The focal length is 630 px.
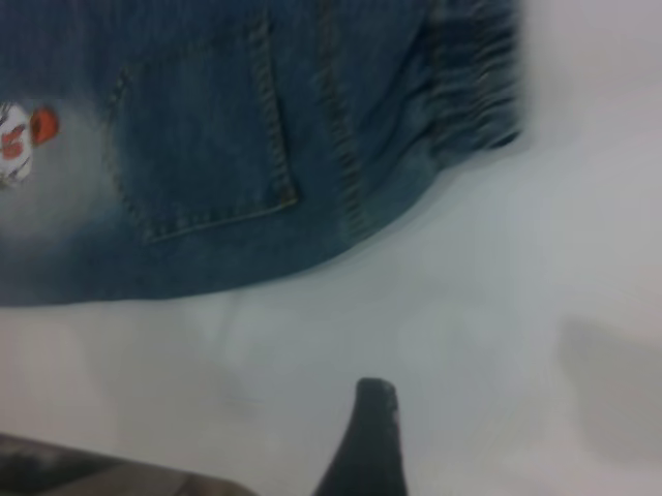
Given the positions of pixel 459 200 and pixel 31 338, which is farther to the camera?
pixel 31 338

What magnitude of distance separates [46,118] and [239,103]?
159 mm

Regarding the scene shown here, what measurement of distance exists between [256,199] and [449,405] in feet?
0.495

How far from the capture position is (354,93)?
0.321m

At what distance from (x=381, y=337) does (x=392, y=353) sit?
10 millimetres

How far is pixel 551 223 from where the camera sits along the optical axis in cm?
28.8

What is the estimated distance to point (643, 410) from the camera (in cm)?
26.9

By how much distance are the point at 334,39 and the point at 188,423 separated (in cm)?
23.5

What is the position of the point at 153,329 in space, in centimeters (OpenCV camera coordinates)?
(-10.7, 4.7, 39.2)

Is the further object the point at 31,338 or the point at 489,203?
the point at 31,338

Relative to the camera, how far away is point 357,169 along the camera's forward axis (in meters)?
0.321

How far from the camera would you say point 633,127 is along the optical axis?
27.4cm

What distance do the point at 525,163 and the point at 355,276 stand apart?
0.101 metres

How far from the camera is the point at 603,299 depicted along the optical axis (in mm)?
277

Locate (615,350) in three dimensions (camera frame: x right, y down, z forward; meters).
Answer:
(0.125, 0.042, 0.275)

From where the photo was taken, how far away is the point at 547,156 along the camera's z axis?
28.9 centimetres

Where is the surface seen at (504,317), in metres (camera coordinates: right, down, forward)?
(0.084, 0.030, 0.296)

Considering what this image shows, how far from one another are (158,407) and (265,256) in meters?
0.122

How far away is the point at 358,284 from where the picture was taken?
33.0cm

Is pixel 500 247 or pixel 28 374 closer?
pixel 500 247

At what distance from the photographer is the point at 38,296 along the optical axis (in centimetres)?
43.5
